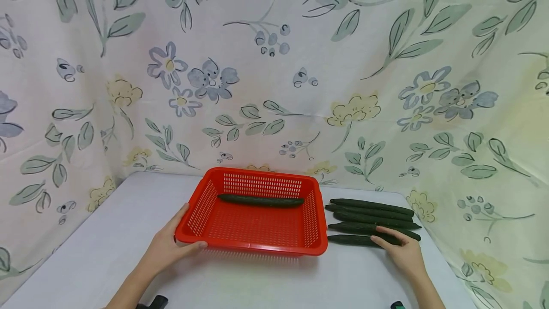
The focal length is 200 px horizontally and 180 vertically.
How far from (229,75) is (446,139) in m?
0.622

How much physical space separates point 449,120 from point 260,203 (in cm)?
58.9

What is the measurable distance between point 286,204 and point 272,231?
0.329ft

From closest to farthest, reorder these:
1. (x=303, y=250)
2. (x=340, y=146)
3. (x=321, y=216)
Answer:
(x=303, y=250) → (x=321, y=216) → (x=340, y=146)

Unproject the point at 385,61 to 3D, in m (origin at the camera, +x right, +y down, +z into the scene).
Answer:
(0.245, -0.230, 0.446)

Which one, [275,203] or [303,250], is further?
[275,203]

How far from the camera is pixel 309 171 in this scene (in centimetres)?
68.8

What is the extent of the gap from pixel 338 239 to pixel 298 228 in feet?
0.377

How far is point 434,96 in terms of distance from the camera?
1.661 ft

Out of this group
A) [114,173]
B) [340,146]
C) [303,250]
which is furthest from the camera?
[114,173]

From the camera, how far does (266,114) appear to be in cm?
54.4

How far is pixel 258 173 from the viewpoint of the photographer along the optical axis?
0.641 m

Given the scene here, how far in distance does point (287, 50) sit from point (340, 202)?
0.517 metres

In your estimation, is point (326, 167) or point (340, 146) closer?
point (340, 146)

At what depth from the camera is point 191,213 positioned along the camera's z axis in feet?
1.626

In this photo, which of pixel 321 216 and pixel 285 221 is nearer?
pixel 321 216

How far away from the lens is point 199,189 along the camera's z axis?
554 millimetres

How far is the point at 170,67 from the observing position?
46.8cm

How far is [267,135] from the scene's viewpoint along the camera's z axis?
1.958 feet

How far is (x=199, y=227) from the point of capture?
0.528 m

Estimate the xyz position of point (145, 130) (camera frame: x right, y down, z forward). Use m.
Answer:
(-0.385, -0.082, 0.598)

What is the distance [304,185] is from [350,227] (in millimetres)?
187

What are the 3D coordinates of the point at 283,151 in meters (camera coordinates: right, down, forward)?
(0.026, -0.009, 0.629)
